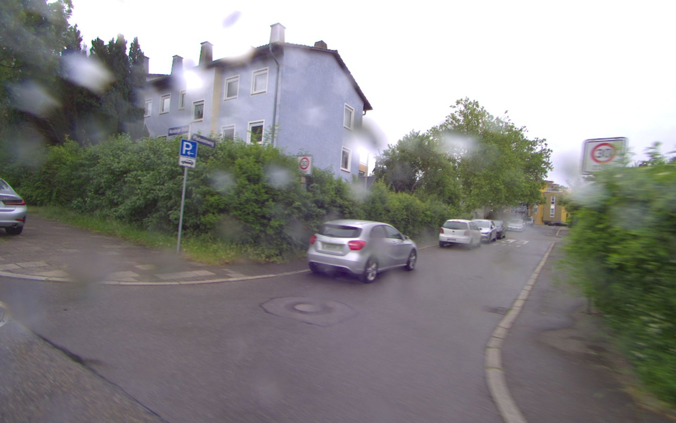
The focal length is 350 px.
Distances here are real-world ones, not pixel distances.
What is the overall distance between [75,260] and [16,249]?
186 cm

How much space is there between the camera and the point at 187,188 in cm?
924

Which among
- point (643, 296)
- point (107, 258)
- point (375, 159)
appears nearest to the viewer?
point (643, 296)

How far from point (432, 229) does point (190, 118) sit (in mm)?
16190

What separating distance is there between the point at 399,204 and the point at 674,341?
13.7 m

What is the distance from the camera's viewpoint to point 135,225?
1140 cm

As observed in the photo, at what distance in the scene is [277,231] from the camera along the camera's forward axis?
10.0 metres

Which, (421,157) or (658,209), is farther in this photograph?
(421,157)

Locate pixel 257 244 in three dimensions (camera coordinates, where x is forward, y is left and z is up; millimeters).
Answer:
(9891, 2327, -638)

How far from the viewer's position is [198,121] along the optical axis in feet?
67.4

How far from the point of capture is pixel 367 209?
565 inches

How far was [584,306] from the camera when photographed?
7155mm

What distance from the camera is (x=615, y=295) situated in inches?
190

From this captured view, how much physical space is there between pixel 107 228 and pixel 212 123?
10420mm

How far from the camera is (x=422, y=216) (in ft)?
62.7

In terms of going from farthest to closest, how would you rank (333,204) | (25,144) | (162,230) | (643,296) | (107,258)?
(25,144)
(333,204)
(162,230)
(107,258)
(643,296)

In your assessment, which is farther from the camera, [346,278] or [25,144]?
[25,144]

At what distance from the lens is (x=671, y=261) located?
3.60 meters

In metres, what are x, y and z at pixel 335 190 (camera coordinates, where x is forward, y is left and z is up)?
(12.47, 0.15, 1.05)

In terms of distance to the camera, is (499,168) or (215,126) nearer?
(215,126)

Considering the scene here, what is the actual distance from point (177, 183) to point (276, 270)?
12.1ft

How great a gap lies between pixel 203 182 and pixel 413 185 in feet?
69.0

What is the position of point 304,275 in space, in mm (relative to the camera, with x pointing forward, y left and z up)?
(8874, 904, -1344)
